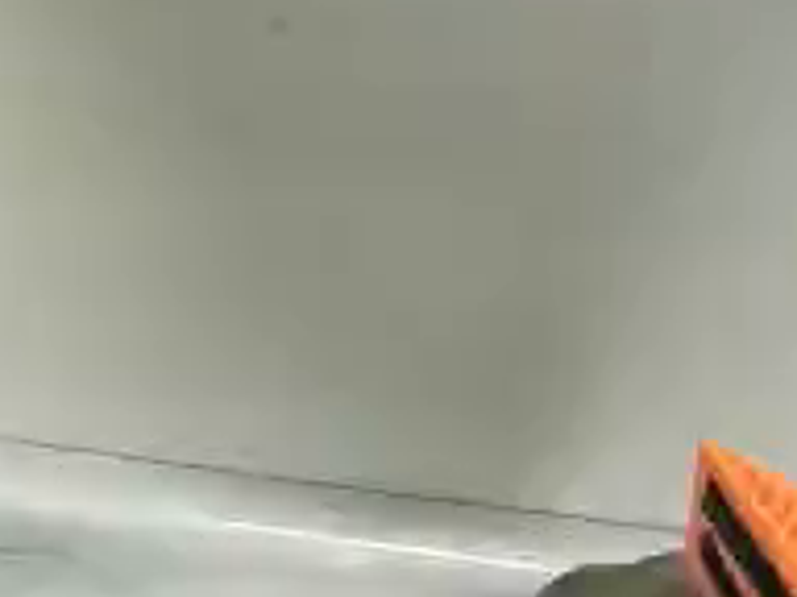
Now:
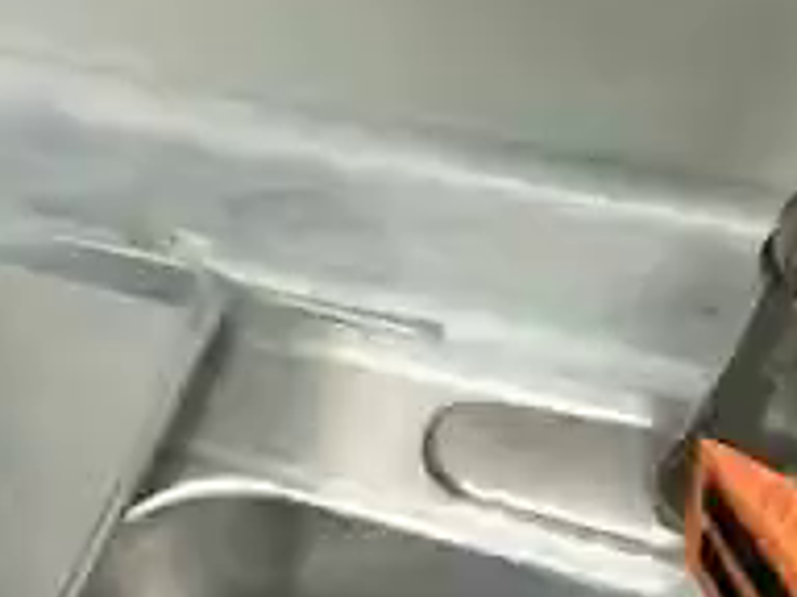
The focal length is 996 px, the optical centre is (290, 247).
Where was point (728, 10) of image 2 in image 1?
[461, 341]
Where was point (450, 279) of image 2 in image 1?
out of view
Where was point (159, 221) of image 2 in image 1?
out of view
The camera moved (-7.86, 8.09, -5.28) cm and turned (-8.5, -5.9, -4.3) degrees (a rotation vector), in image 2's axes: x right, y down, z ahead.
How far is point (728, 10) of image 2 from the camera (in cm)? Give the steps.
Same point in image 1: (461, 341)
Lens distortion: small
With the camera's turn undone = (461, 341) rotated by (8.5, 5.9, 4.3) degrees = (566, 210)
Shift in y = 210 − 10 = 200 px
Pixels from centre = 210 − 247 = -37 px
Depth = (focal length × move down − pixels from centre × move ahead) / shift = (996 × 8.09 − (-37) × (-5.28)) / 200 = (8057.64 − 195.36) / 200 = 7862.28 / 200 = 39.3 cm
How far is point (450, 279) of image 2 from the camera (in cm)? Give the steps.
Same point in image 1: out of view, so can't triangulate
Estimated depth ≈ 50.5 cm
